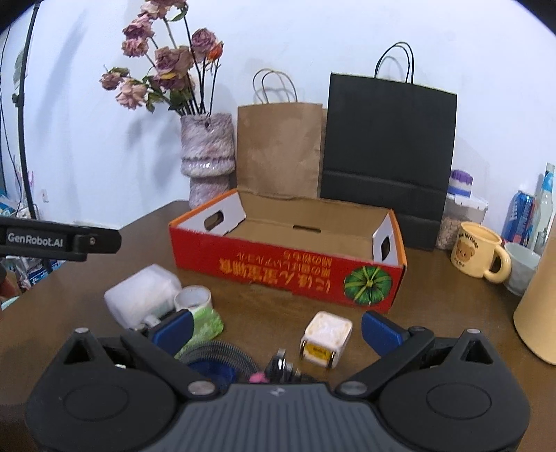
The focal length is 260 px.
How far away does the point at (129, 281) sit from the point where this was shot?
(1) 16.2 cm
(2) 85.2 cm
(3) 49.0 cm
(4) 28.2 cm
(4)
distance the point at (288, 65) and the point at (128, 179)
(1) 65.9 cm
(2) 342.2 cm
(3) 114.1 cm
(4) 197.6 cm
(1)
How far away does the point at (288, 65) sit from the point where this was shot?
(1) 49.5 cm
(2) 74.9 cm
(1)
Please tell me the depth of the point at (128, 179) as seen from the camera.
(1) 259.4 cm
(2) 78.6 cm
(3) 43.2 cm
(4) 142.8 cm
(2)
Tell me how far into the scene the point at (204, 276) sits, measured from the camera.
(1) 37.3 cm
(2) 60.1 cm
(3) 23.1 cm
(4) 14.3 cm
(1)
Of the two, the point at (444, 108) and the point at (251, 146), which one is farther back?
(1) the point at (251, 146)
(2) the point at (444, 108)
(1)
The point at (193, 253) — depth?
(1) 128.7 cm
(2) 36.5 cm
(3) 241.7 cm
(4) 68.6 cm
(2)
